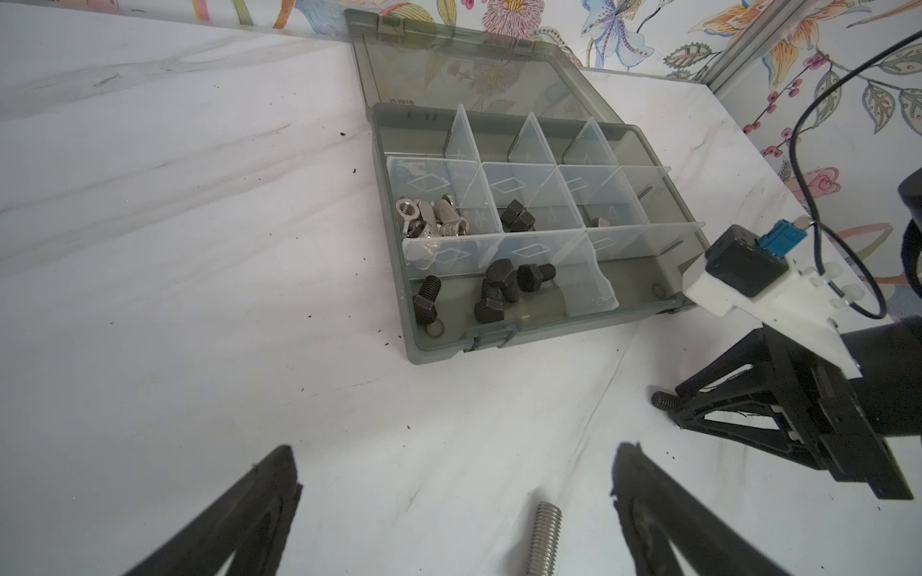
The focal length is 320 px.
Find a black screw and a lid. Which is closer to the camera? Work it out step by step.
Black screw: pixel (424, 301), depth ≈ 22.8 cm
Lid: pixel (427, 65), depth ≈ 38.8 cm
Comparison: 22.8 < 38.8
Closer to the camera: black screw
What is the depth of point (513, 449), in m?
0.226
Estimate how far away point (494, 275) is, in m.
0.251
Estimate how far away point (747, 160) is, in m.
0.515
